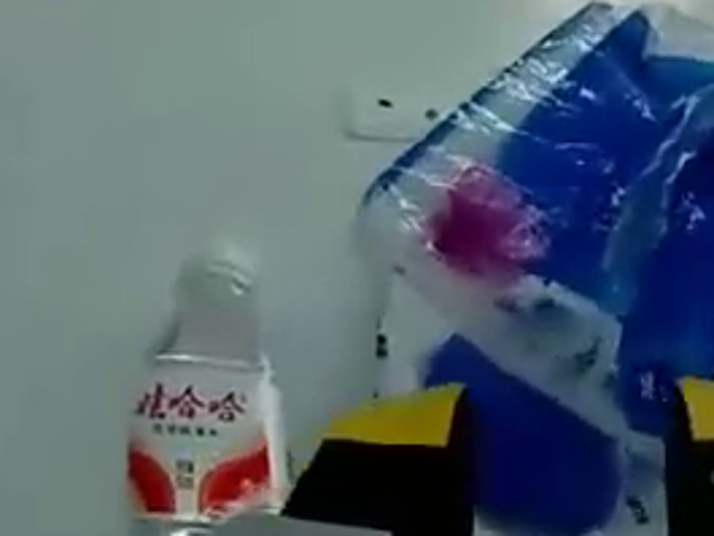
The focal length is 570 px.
Question: What's the straight distance from the spot at 664,57 over to the spot at 101,319?
A: 64.6 cm
B: 25.4 cm
C: 15.9 cm
D: 40.5 cm
Answer: B: 25.4 cm

Question: What's the straight distance from the spot at 154,117 over to the spot at 672,303?
A: 30.2 cm
B: 16.1 cm
Answer: A: 30.2 cm

Question: What's the straight distance from the spot at 405,195 over to the spot at 389,391?
A: 3.0 cm
B: 5.6 cm
C: 10.3 cm
D: 19.1 cm
Answer: C: 10.3 cm

Question: Please tell me the depth of the spot at 672,303 as seen from the camera.
A: 13.6 cm
B: 28.6 cm
Answer: A: 13.6 cm

Question: Tell me which of the spot at 389,391 and the spot at 154,117 sits nearer to the lens.
A: the spot at 389,391
B: the spot at 154,117
Answer: A: the spot at 389,391

Question: Would you say the spot at 664,57 sits under 8.6 cm away from the camera?
A: No
B: Yes
Answer: A: No

Question: Find which of the spot at 405,195 and the spot at 494,402 lies farther from the camera.
A: the spot at 405,195
B: the spot at 494,402
Answer: B: the spot at 494,402

